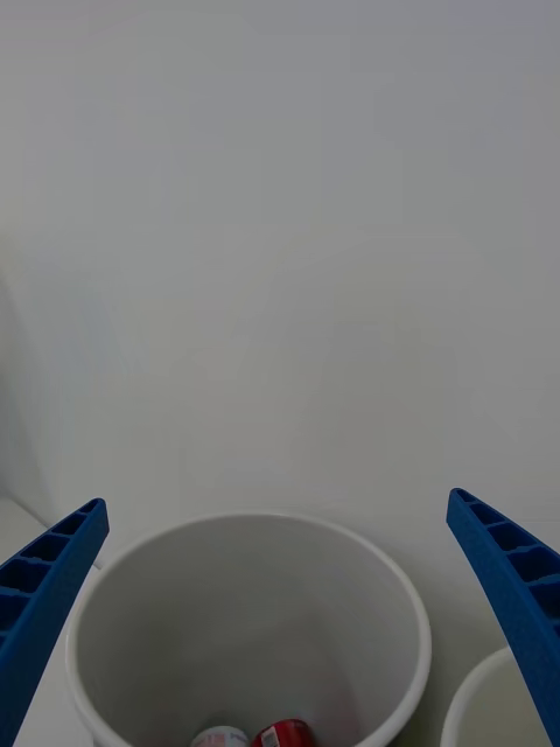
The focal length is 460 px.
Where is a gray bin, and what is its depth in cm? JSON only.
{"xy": [140, 607], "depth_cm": 31.0}
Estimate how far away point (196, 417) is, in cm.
45.1
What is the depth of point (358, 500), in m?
0.351
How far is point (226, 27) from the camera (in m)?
0.336
